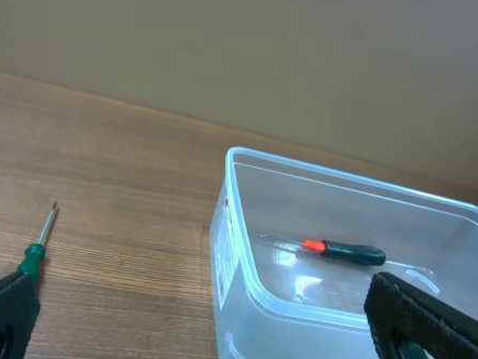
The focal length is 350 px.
The Euclidean distance from the gripper fingertips to the screwdriver at (35, 254) is 0.227 m.
To grasp the container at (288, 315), the jaws have to slide right.
The camera depth at the container is 0.197 m.
